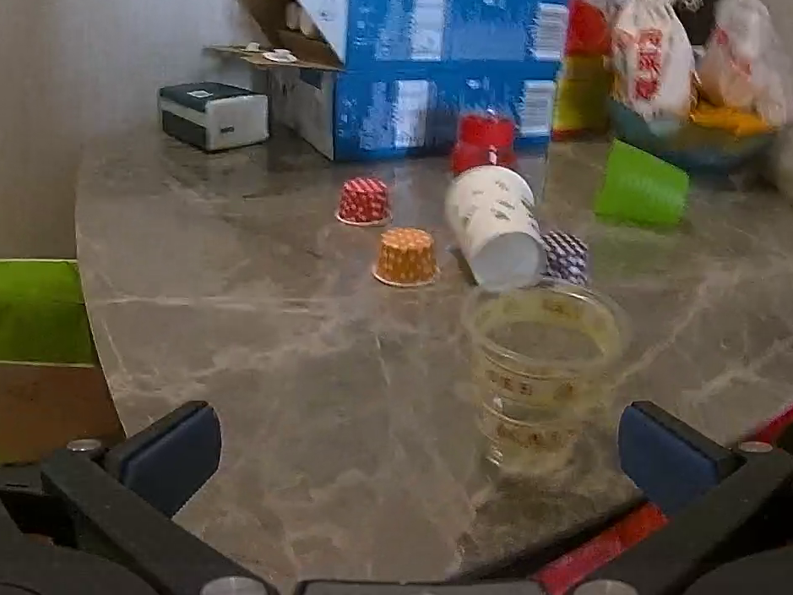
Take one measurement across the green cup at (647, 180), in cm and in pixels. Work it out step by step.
Real span ≈ 6.6 cm
Opposite edges: (635, 223), (654, 156)
Span in the image = √((654 − 635)² + (223 − 156)²) = 70 px
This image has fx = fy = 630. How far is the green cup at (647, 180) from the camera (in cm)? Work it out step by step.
Depth = focal length × real span ÷ span in the image = 630 × 6.6 ÷ 70 = 59.4 cm
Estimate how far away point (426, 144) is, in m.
0.73
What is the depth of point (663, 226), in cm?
58.0
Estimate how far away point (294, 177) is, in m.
0.65
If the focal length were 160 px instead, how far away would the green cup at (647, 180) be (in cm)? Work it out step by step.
Depth = focal length × real span ÷ span in the image = 160 × 6.6 ÷ 70 = 15.1 cm
